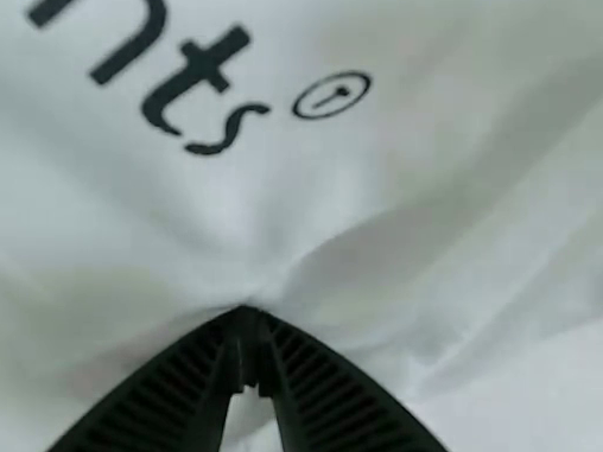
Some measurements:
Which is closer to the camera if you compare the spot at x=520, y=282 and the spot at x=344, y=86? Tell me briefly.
Pretty sure it's the spot at x=344, y=86.

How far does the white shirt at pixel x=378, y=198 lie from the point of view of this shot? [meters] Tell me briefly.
It's roughly 0.140 metres from the lens.

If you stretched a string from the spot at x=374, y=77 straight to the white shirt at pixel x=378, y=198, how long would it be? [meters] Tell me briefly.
roughly 0.031 metres

